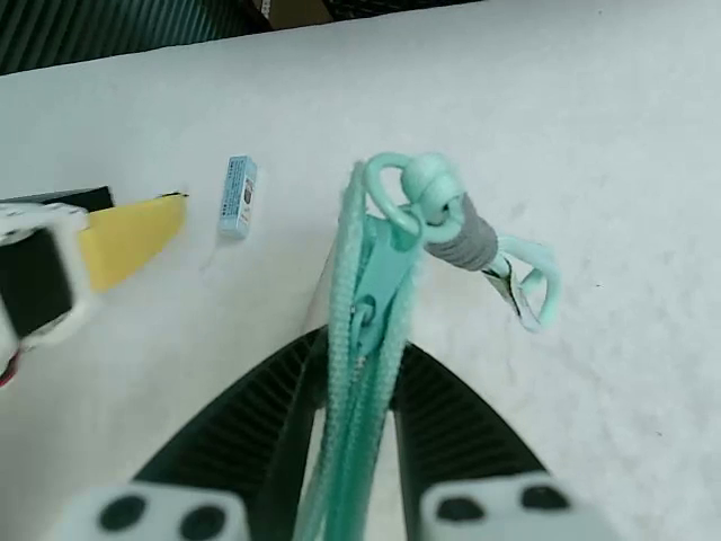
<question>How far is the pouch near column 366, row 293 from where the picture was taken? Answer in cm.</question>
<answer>12.8</answer>
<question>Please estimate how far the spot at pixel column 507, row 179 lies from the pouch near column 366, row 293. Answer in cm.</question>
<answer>23.7</answer>
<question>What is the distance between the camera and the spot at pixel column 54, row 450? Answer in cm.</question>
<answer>34.8</answer>
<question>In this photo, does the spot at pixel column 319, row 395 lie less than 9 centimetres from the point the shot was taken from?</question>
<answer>no</answer>
